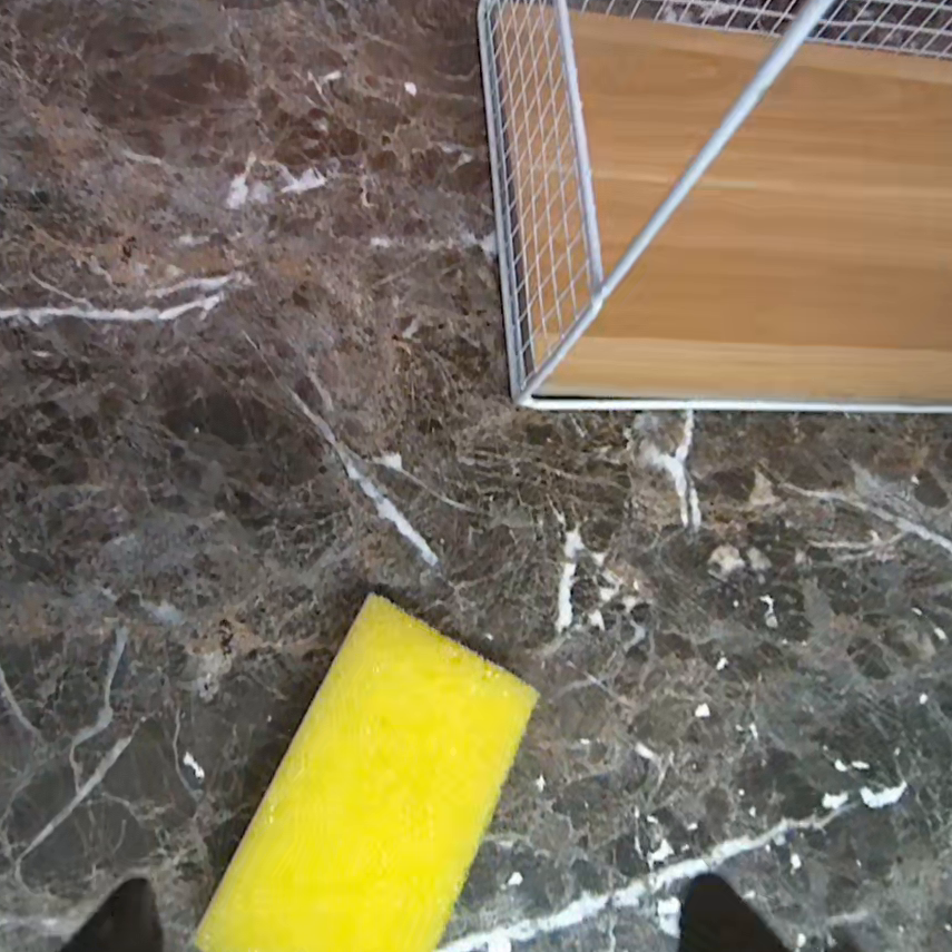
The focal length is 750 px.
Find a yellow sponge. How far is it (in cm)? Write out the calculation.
Position in the image: (335, 897)
Opposite edges: (275, 775), (467, 870)
Apparent size = sqrt((467 - 275)**2 + (870 - 775)**2) = 214 px
Physical size ~ 6.8 cm
Distance = focal length * physical size / apparent size = 750 * 6.8 / 214 = 23.8 cm
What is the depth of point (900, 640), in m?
0.32
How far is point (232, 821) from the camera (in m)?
0.25
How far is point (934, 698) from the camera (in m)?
0.31
